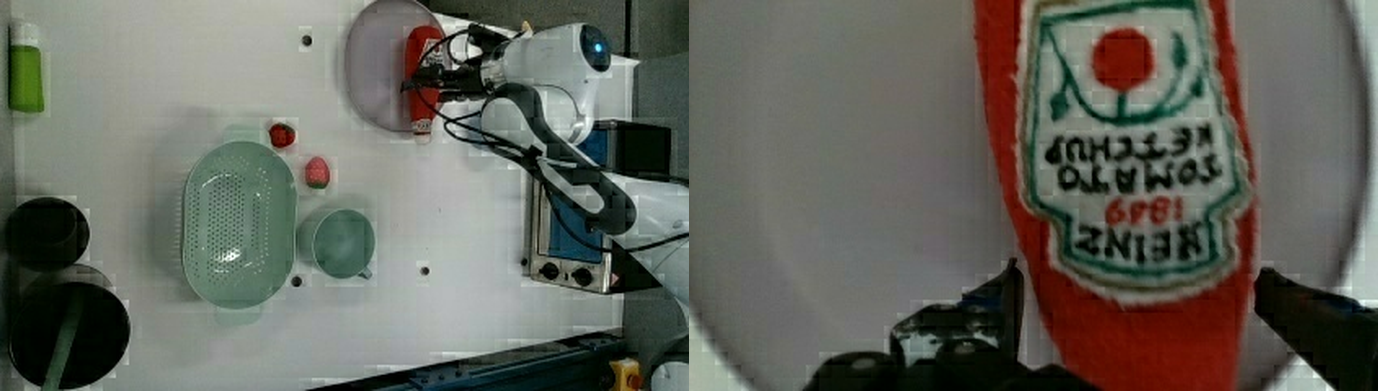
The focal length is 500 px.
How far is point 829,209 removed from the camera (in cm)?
17.8

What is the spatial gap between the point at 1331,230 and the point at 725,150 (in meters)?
0.216

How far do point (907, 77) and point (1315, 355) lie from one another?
0.508ft

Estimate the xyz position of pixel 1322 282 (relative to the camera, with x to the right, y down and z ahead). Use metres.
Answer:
(0.099, 0.032, 0.176)

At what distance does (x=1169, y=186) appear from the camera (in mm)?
136

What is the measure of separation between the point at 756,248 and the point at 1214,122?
0.514 feet

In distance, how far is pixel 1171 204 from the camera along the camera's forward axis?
13.7 centimetres

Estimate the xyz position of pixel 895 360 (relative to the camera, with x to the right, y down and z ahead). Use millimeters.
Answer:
(-28, 33, 98)

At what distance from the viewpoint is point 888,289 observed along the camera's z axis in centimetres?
17.7

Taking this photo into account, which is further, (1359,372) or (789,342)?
(789,342)

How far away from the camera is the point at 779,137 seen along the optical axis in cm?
17.9

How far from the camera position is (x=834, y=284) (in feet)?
0.580

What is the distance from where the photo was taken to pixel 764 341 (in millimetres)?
174

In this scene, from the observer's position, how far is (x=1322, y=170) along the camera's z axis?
178 mm

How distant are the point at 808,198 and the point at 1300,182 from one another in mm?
174

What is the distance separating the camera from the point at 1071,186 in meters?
0.139

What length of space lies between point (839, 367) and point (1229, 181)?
0.104 metres

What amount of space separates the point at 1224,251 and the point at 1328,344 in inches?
1.34

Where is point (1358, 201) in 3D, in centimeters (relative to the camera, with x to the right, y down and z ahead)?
(11.3, 0.4, 17.8)

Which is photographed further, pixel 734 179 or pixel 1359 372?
pixel 734 179

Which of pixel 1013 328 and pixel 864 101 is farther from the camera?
pixel 864 101
